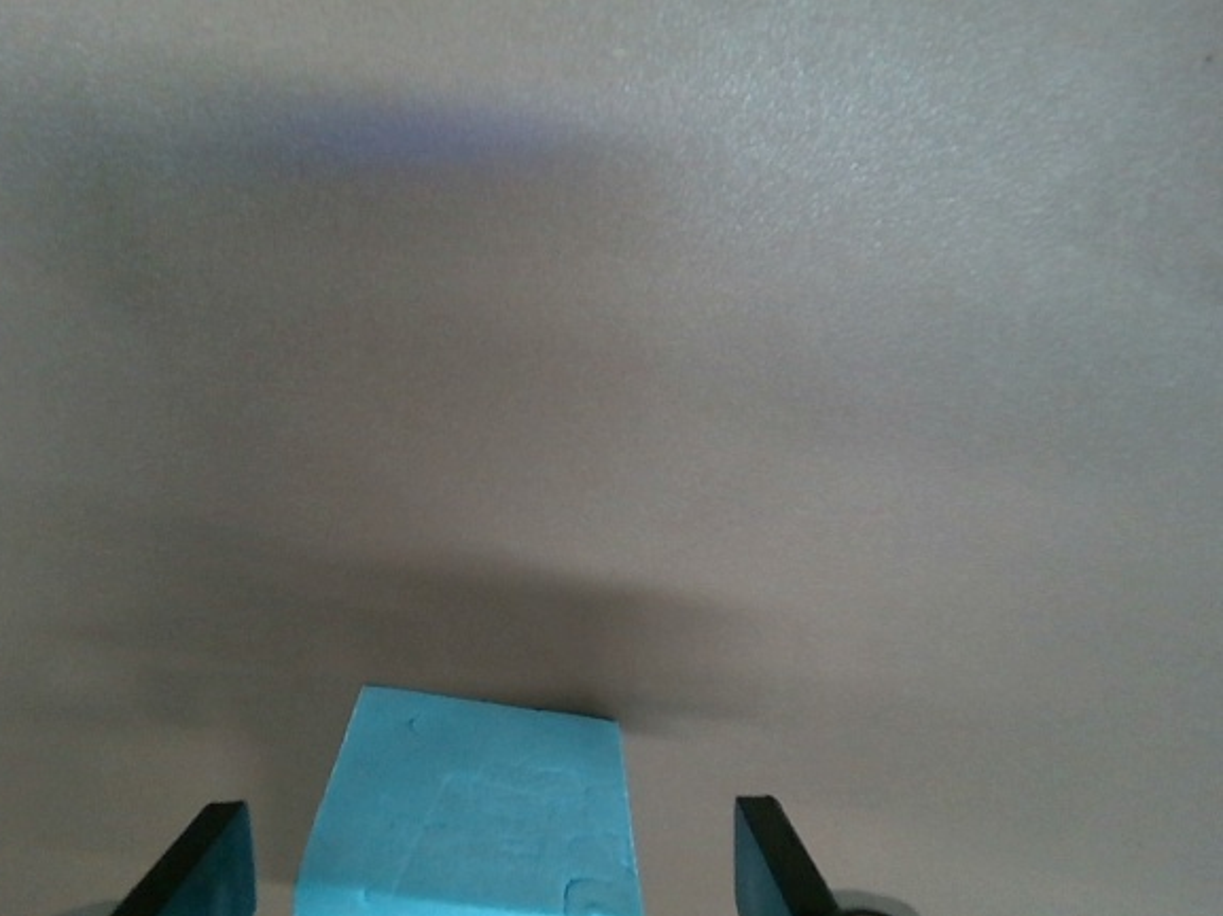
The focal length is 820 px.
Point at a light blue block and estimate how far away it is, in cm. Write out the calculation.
Position in the image: (467, 887)
Opposite edges: (308, 851), (632, 851)
Size in pixels = 632 - 308 = 324 px
True size ≈ 6.1 cm
Distance from the camera = focal length × true size / size in pixels = 820 × 6.1 / 324 = 15.4 cm
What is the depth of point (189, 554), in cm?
17.8
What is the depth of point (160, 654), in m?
0.19
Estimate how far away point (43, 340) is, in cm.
16.0
